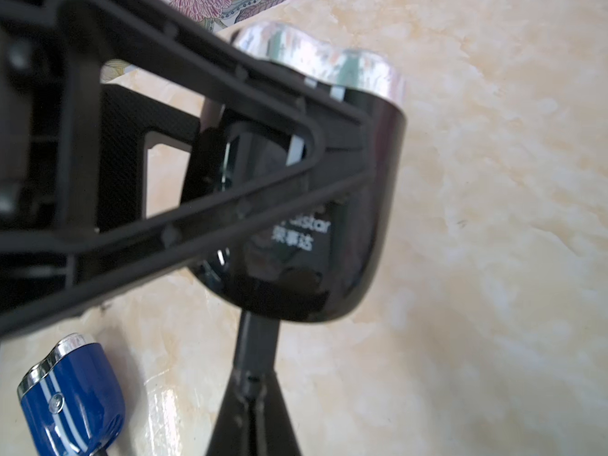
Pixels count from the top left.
- Could you estimate how far the surface at column 197, row 412 is from the camera? No need to be exact.
- 20 cm
- Could you estimate how far the surface at column 432, row 451 is from the camera? No need to be exact.
- 19 cm
- Could you estimate how far the surface at column 469, row 363 is from the camera? No need to be exact.
- 20 cm
- Could you estimate how far the surface at column 403, row 320 is from the camera? No need to be exact.
- 21 cm
- Could you estimate how far the surface at column 513, row 158 is from the camera? No need to be exact.
- 25 cm
